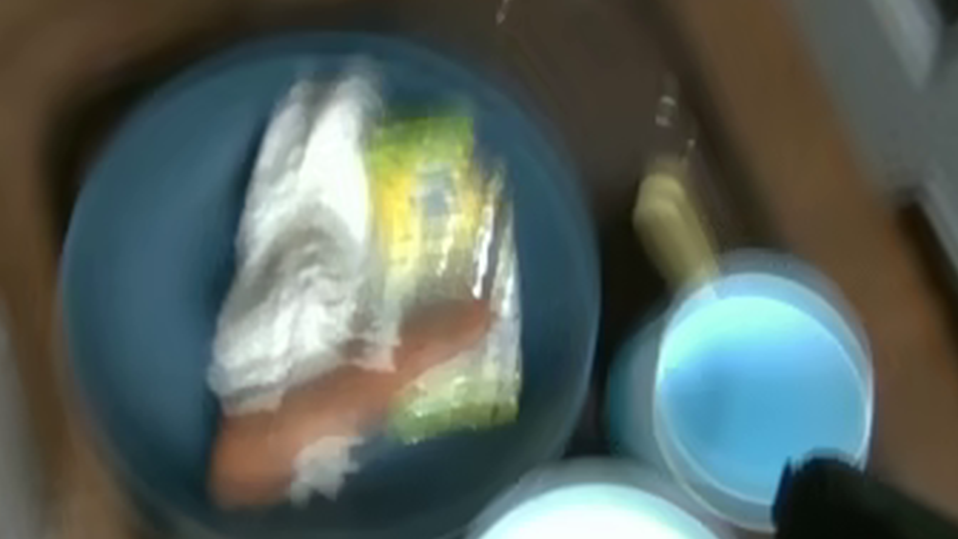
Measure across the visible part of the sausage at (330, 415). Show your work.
Real size ≈ 12.1 cm
Endpoints: (210, 481), (485, 331)
Apparent size = √((485 - 210)² + (481 - 331)²) = 313 px
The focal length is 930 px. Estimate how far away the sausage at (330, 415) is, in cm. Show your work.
Depth = focal length × real size / apparent size = 930 × 12.1 / 313 = 36.0 cm
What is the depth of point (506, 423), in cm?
36.6
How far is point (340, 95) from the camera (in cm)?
37.4
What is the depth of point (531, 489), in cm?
33.5
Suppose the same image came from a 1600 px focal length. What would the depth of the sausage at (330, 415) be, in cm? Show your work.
Depth = focal length × real size / apparent size = 1600 × 12.1 / 313 = 61.9 cm
